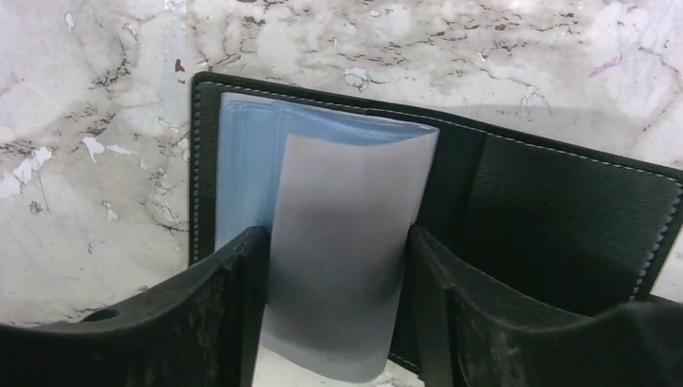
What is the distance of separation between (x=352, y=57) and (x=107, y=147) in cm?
9.7

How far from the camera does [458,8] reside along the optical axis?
0.425 ft

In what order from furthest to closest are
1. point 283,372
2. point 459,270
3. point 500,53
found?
point 283,372 > point 500,53 > point 459,270

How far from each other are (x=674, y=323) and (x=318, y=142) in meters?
0.109

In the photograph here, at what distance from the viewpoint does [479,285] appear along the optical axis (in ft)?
0.295

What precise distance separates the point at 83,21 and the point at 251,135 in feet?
0.226

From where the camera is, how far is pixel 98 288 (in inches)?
6.92

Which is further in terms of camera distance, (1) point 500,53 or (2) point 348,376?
(2) point 348,376

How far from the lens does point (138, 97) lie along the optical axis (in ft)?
0.481

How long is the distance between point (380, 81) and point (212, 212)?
3.15 inches

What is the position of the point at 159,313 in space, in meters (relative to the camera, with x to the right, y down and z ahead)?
(-0.032, 0.021, 0.073)

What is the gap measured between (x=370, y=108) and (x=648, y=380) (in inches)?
4.74

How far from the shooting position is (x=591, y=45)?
130 millimetres

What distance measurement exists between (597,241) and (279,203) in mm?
115

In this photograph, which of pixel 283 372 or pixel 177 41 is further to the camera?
pixel 283 372

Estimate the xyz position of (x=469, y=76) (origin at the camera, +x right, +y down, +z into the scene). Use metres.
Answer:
(0.043, -0.039, 0.136)

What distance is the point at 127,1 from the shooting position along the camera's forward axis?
0.446 feet

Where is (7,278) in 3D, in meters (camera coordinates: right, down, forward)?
(-0.142, 0.036, 0.177)

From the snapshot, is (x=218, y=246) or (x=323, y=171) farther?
(x=218, y=246)

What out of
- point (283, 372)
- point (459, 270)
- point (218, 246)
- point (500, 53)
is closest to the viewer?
point (459, 270)

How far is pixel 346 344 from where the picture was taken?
0.507 ft

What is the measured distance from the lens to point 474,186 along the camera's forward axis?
147 millimetres

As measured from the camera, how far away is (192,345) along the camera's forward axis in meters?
0.074
